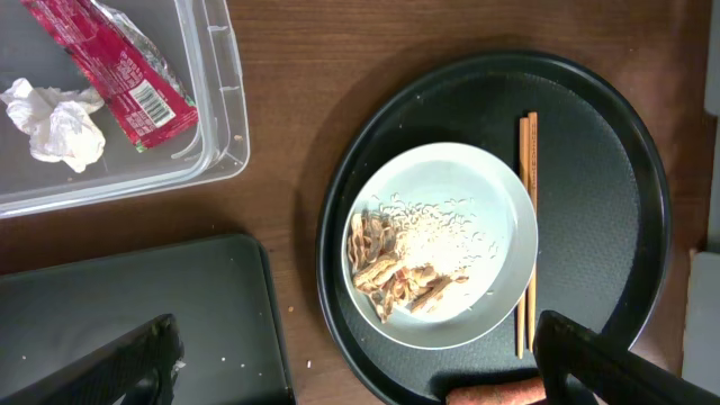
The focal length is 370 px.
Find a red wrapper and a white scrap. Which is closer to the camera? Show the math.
Red wrapper: at (113, 68), depth ≈ 25.8 cm
White scrap: at (51, 118), depth ≈ 22.7 cm
Comparison: 22.7 < 25.8
Closer: white scrap
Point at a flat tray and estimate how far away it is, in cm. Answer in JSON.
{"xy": [134, 315], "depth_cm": 29.9}
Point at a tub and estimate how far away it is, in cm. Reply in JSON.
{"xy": [225, 101], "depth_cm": 29.2}
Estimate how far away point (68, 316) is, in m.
0.289
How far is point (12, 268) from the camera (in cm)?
28.1
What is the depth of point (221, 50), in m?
0.291
